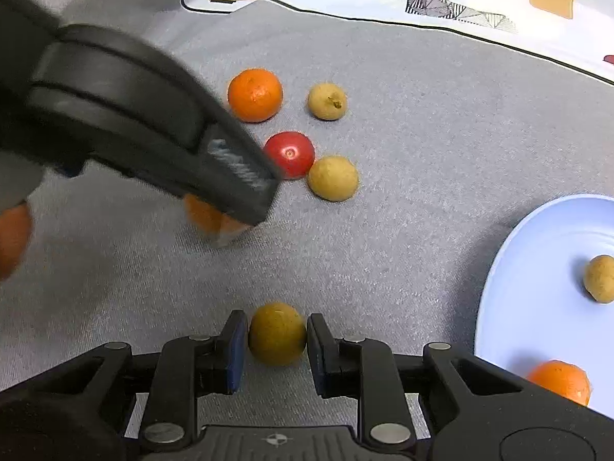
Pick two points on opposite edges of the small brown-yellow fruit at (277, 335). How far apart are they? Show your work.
Actual span ~ 2.4 cm
Edges: (277, 302), (277, 366)
Span in pixels = 366 - 302 = 64 px
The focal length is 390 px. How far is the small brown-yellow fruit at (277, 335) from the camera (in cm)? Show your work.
Distance from the camera = focal length * actual span / span in pixels = 390 * 2.4 / 64 = 14.6 cm
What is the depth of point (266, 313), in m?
0.14
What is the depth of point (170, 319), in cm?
19.8
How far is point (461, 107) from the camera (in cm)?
25.7
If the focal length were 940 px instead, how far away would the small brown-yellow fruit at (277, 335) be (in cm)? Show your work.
Distance from the camera = focal length * actual span / span in pixels = 940 * 2.4 / 64 = 35.2 cm
